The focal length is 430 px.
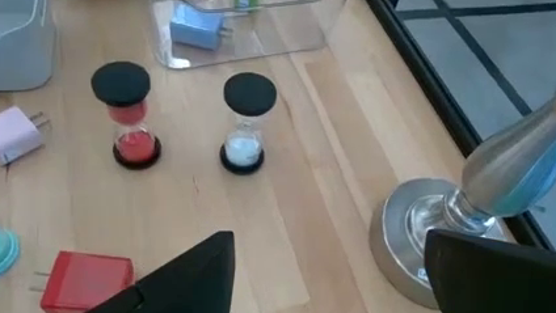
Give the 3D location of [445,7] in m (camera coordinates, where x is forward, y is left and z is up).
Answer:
(2.312, -0.910, 0.811)

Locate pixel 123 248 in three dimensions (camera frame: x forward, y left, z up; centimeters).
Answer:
(37.9, 13.6, -8.2)

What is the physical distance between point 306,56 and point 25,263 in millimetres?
392

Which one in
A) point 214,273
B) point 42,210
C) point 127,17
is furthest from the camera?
point 127,17

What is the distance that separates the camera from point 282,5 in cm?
51.5

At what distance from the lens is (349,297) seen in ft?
1.251

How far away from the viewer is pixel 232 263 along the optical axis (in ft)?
0.340

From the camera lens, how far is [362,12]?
64.7 cm

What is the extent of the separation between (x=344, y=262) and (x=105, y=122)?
28.6cm

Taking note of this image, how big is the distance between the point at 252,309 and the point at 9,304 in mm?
193

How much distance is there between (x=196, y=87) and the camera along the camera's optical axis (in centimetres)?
50.7

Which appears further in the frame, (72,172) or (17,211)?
(72,172)

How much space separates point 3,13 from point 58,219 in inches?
11.40

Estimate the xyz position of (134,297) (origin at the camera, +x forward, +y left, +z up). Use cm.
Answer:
(6.9, 2.3, -2.3)

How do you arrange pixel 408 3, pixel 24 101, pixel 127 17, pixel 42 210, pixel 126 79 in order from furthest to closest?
1. pixel 408 3
2. pixel 127 17
3. pixel 24 101
4. pixel 42 210
5. pixel 126 79

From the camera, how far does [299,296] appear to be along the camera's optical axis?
1.232 feet

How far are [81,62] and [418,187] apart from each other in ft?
1.312

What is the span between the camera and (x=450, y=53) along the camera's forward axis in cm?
207.2

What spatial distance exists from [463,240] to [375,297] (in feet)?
1.063

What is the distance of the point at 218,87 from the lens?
1.682 ft

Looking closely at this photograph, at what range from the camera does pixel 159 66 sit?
518 mm

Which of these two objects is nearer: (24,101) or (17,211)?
(17,211)

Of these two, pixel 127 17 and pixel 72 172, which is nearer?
pixel 72 172
